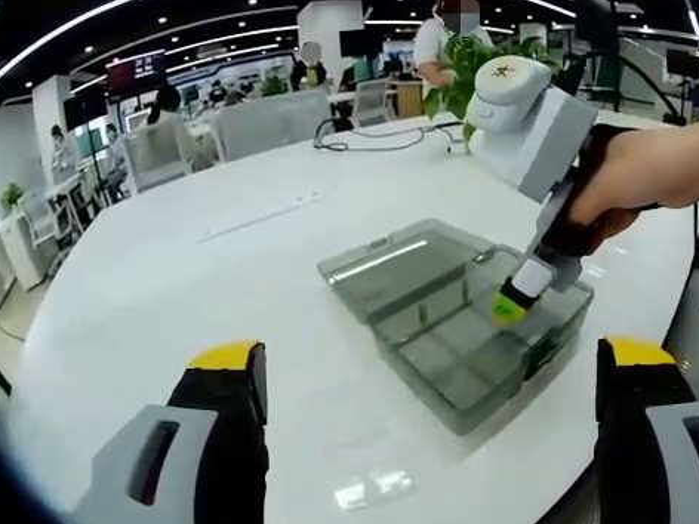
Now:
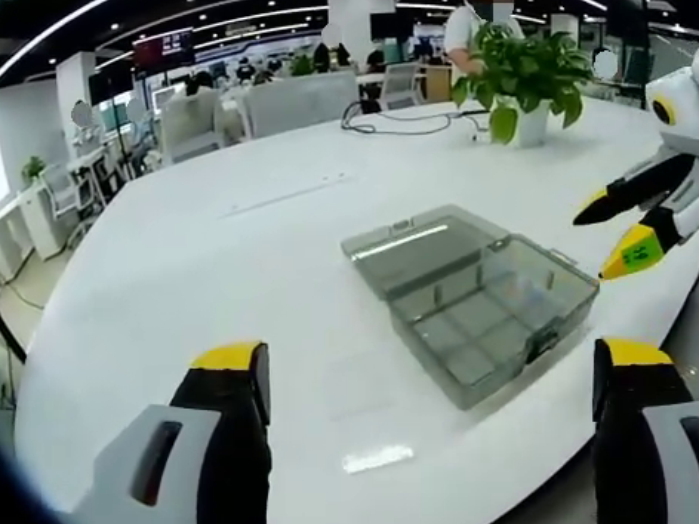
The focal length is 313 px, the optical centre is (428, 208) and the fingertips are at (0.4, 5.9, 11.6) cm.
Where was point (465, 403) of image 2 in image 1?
[462, 428]
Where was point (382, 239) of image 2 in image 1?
[360, 258]
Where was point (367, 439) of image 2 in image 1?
[361, 471]
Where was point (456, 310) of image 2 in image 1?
[444, 329]
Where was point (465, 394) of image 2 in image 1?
[461, 419]
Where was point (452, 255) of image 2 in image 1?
[435, 271]
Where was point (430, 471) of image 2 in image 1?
[429, 501]
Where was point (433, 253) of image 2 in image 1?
[414, 271]
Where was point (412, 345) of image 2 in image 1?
[399, 370]
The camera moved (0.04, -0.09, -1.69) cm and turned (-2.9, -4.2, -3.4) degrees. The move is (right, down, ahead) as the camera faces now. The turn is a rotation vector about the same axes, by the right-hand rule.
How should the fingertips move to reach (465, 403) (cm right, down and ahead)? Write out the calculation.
In image 1: (462, 428)
Lens distortion: too large to triangulate
Depth ~ 19.1 cm
Right of the camera ~ 2.7 cm
Down from the camera ~ 14.0 cm
From the fingertips = (right, down, depth) - fingertips = (2.7, 14.0, 19.1) - (0.4, 5.9, 11.6) = (2.3, 8.1, 7.5) cm
Would the fingertips close on that exact spot? no
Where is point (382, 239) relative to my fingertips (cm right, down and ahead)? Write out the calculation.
In image 1: (360, 258)
Lens distortion: small
Corrected for the turn = (360, 258) rotated by (2.9, 4.2, 3.4) degrees = (382, 238)
Parallax in y = 238 - 239 = -1 px, too small to triangulate
Depth ~ 36.7 cm
Right of the camera = (x - centre x) * depth / focal length = (382 - 428) * 36.7 / 313 = -5.4 cm
Down from the camera = (y - centre y) * depth / focal length = (239 - 208) * 36.7 / 313 = 3.6 cm
From the fingertips = (right, down, depth) - fingertips = (-5.4, 3.6, 36.7) - (0.4, 5.9, 11.6) = (-5.8, -2.3, 25.1) cm
Would the fingertips close on that exact spot? no
